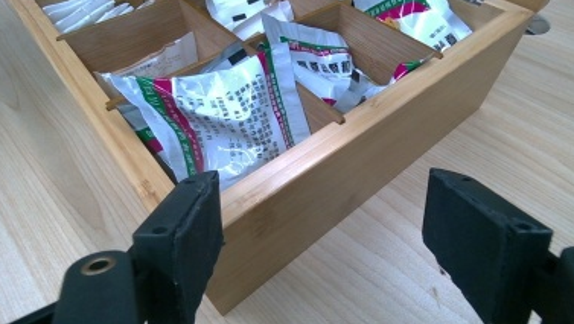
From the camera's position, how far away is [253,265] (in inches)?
5.73

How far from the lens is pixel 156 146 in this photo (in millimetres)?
149

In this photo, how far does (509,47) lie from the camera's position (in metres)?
0.197

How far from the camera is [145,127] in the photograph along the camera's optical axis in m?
0.151

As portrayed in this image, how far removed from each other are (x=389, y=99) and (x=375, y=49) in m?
0.061

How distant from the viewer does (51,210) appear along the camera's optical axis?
0.655ft

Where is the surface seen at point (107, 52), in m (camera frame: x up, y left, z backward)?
(0.064, 0.105, -0.195)

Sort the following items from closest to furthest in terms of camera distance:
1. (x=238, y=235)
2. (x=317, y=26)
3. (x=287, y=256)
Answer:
1. (x=238, y=235)
2. (x=287, y=256)
3. (x=317, y=26)

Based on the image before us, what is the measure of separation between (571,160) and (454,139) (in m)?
0.075

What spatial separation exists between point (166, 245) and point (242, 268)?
3.19 inches

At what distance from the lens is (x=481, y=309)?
0.236 feet

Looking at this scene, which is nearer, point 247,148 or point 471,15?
point 247,148

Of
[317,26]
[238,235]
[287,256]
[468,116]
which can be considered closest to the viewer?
[238,235]

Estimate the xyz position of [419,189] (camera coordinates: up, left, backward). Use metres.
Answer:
(-0.017, -0.082, -0.202)

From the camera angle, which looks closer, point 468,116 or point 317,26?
point 317,26

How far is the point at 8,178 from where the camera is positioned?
0.704ft

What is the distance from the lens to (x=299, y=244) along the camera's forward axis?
0.546 feet

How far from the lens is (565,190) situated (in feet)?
0.653

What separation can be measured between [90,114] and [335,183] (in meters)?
0.110

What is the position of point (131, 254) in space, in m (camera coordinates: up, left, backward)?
(-0.019, 0.031, -0.066)

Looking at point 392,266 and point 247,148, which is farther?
point 392,266

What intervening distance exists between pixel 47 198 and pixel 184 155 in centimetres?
13.1

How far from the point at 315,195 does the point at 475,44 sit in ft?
0.382
